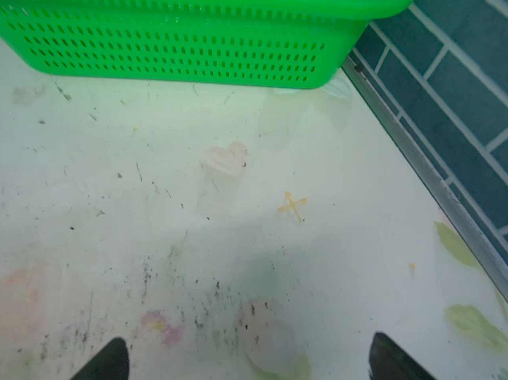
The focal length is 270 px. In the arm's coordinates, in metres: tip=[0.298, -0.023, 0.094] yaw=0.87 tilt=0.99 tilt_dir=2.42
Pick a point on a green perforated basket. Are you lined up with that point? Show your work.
Green perforated basket: pixel (179, 21)
Spot straight below the gripper: (235, 351)
Offset right in the picture ≈ -0.045 m
Offset up in the picture ≈ 0.209 m
Picture right, in the arm's axes = (cos(yaw), sin(yaw)) = (cos(0.87), sin(0.87)) = (0.645, 0.764)
Picture up, in the arm's axes = (-sin(yaw), cos(yaw)) = (-0.764, 0.645)
Move = offset right × picture right + offset up × picture up = -0.045 × (0.645, 0.764) + 0.209 × (-0.764, 0.645) = (-0.189, 0.100) m
Goal = tip + move = (0.298, -0.023) + (-0.189, 0.100) = (0.109, 0.077) m
Distance to move = √((-0.189)² + 0.100²) = 0.214 m
Lined up (within 0.02 m)? 0.214 ≥ 0.02, so no
